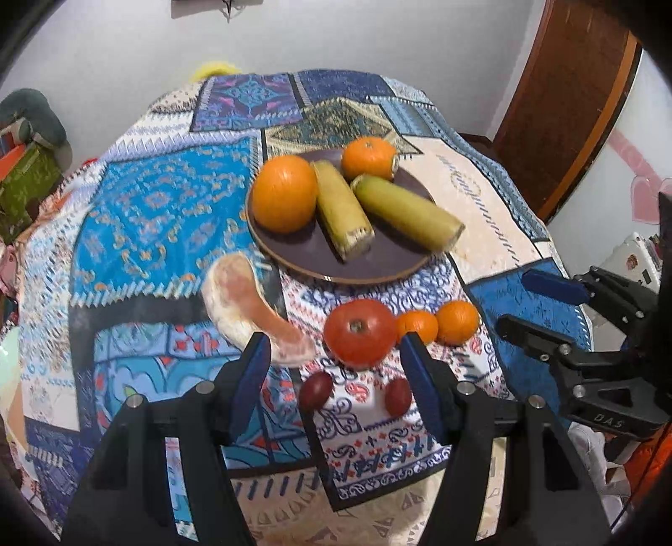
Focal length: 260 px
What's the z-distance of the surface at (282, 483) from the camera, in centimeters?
About 11.8 centimeters.
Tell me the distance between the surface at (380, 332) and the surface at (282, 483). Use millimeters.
About 118 millimeters.
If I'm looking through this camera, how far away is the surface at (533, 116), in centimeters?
About 125.0 centimeters.
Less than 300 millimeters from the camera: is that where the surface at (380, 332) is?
Yes.
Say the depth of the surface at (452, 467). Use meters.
About 0.044 meters.
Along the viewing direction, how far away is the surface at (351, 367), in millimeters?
About 164 millimeters.
